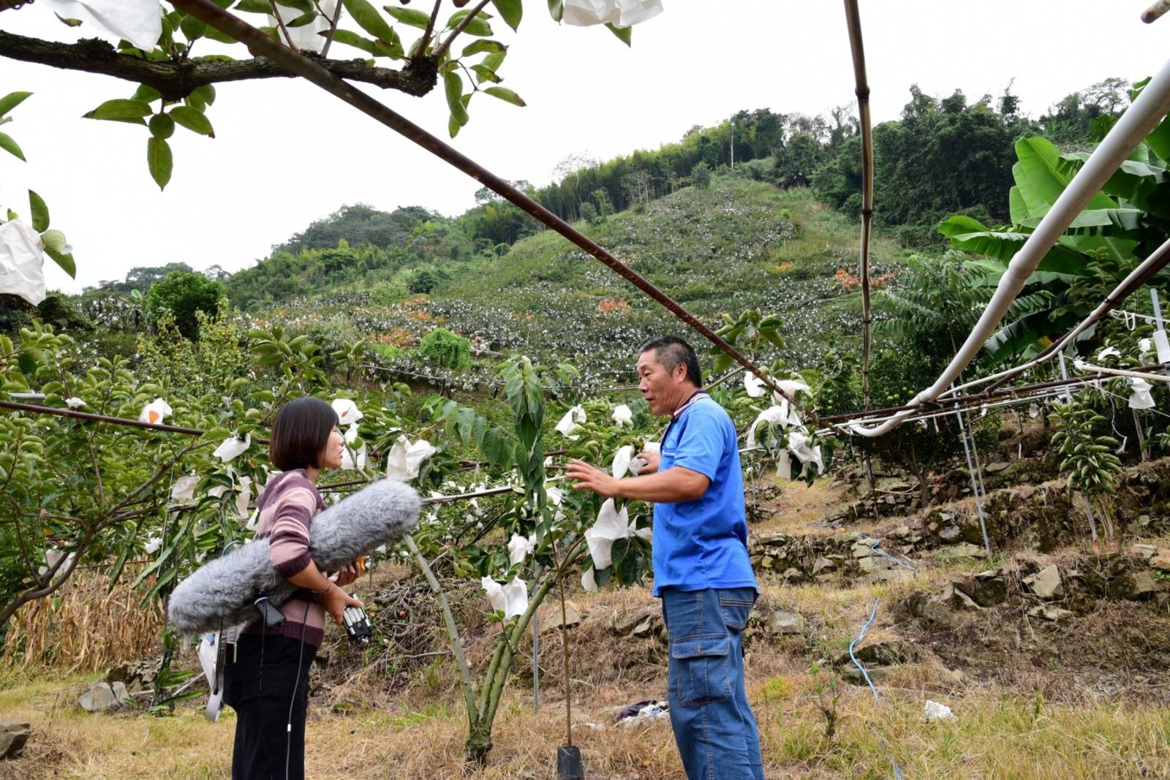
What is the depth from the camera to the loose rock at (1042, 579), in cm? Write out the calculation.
Edge pixels: (1025, 584), (1058, 567)
Physical size across the view ≈ 20.3 cm
Size in pixels = sqrt((1058 - 1025)^2 + (584 - 567)^2) = 37 px
Focal length ≈ 770 px
Distance = focal length * physical size / size in pixels = 770 * 20.3 / 37 = 422.5 cm
